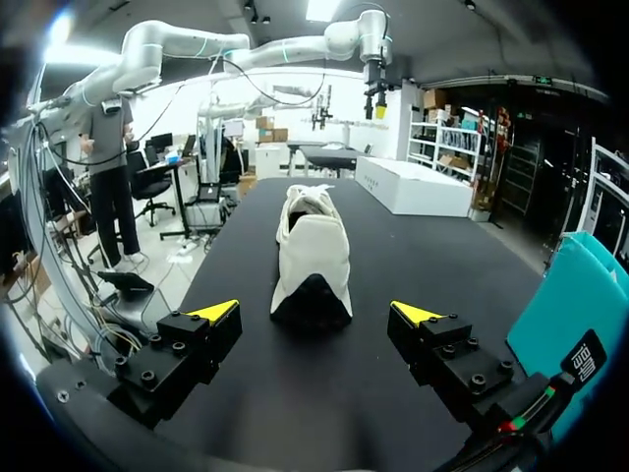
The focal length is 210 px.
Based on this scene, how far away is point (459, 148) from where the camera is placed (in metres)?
2.787

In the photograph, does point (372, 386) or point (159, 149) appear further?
point (159, 149)

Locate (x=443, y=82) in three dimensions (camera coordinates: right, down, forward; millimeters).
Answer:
(2814, -3304, 3024)

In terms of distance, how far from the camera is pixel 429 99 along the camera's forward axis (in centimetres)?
359.0

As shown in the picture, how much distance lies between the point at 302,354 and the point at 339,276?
0.087 meters

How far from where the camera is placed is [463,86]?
2657mm

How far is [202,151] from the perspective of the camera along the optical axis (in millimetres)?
2024

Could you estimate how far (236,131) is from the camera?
3.985 metres

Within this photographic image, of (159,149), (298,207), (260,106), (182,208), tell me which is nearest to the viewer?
(298,207)

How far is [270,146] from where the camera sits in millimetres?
4015

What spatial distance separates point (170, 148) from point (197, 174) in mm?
3139

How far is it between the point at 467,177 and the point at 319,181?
3604 mm

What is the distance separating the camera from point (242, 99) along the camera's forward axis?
1541 millimetres

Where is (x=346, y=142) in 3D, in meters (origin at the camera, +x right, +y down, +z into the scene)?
(0.600, -1.777, 3.816)

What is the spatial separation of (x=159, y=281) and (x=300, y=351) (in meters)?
1.603

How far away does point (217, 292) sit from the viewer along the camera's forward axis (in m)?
0.247

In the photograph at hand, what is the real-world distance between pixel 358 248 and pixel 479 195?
11.065ft

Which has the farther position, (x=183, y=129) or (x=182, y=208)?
(x=183, y=129)

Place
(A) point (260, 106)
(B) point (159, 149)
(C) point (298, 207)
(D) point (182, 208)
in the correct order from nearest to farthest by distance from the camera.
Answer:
(C) point (298, 207), (A) point (260, 106), (D) point (182, 208), (B) point (159, 149)

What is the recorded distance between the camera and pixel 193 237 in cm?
179.4

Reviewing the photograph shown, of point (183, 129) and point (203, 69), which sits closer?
point (203, 69)

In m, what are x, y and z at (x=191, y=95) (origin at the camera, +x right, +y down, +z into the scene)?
(-2.966, -3.235, 3.484)

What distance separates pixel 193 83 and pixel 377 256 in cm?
548.2
